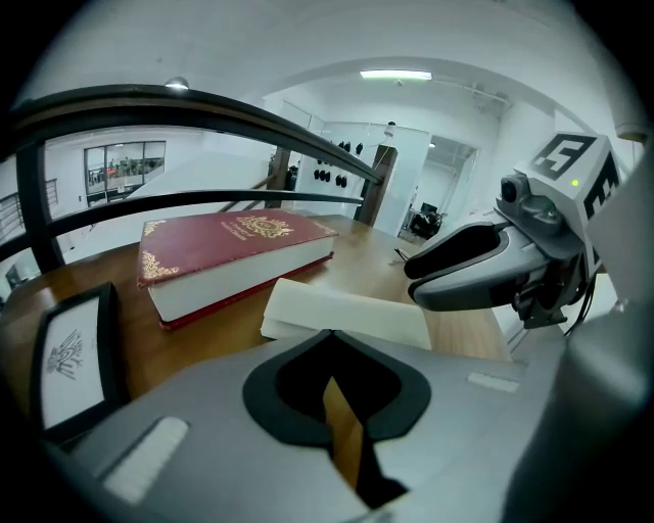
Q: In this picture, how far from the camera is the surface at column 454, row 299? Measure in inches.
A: Approximately 3.0 in.
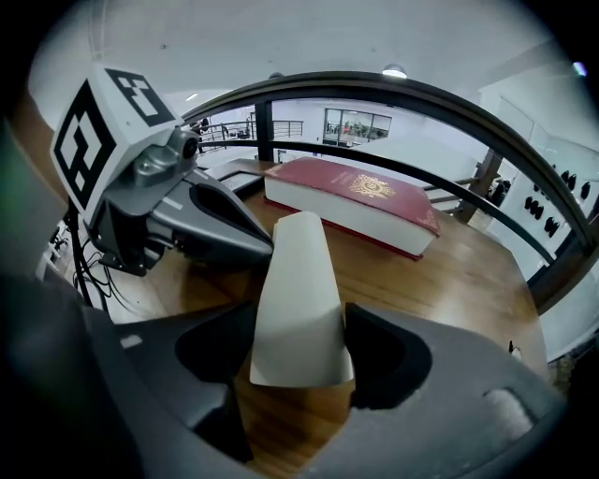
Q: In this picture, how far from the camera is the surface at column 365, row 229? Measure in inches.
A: Approximately 7.3 in.
